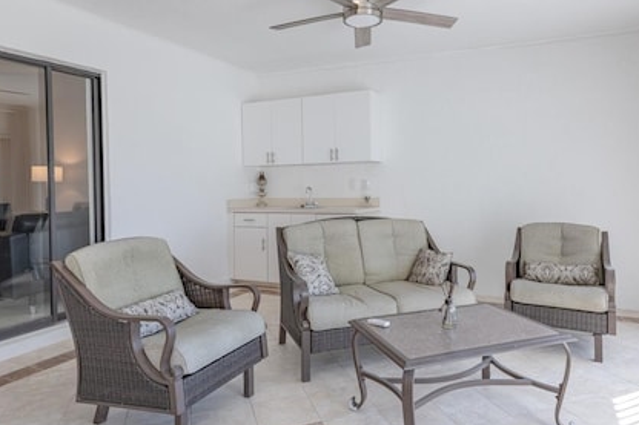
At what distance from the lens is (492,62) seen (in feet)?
15.1

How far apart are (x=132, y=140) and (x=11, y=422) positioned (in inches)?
95.9

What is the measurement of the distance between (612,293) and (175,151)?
4.09 metres

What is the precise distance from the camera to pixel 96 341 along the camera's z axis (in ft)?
8.01

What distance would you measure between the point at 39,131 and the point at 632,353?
15.7 feet

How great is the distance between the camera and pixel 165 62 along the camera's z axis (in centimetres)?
466

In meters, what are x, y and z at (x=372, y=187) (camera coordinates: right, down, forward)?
(0.63, -0.30, 5.36)

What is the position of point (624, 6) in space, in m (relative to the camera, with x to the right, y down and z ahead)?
(2.45, -1.65, 3.44)

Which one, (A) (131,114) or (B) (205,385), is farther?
(A) (131,114)

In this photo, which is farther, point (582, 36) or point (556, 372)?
point (582, 36)

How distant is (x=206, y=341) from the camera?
251 centimetres

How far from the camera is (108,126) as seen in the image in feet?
13.5

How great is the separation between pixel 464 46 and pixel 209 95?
9.37ft

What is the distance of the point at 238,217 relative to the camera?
567 centimetres

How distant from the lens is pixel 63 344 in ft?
12.8

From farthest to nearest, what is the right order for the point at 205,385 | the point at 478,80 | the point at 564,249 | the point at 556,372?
1. the point at 478,80
2. the point at 564,249
3. the point at 556,372
4. the point at 205,385

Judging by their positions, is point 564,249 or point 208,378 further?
point 564,249

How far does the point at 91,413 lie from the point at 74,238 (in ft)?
5.86

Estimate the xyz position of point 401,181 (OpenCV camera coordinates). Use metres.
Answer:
(0.94, -0.36, 5.18)

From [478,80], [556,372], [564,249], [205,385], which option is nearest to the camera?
[205,385]

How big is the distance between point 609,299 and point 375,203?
2651 mm

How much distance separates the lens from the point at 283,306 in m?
3.56

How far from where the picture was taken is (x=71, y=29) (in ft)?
12.4
